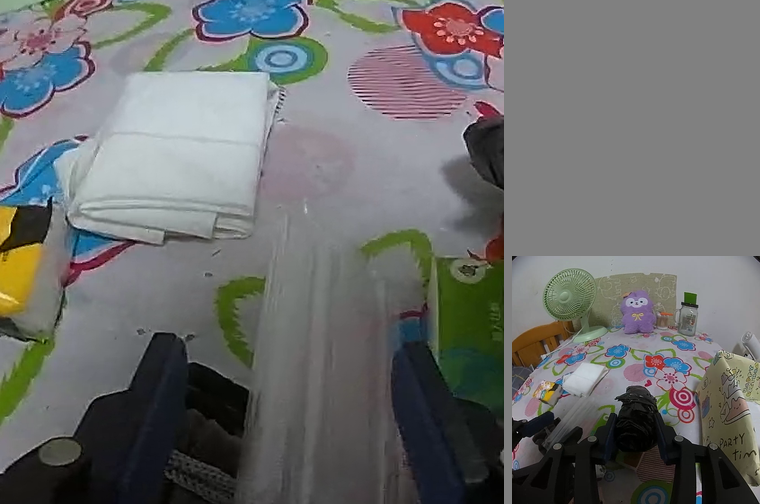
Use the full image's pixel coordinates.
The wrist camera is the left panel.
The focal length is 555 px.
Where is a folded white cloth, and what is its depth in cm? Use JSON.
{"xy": [181, 155], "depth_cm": 20.5}
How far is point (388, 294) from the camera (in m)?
0.180
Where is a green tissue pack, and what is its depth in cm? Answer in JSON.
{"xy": [495, 334], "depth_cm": 13.6}
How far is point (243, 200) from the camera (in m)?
0.197
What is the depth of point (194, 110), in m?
0.222
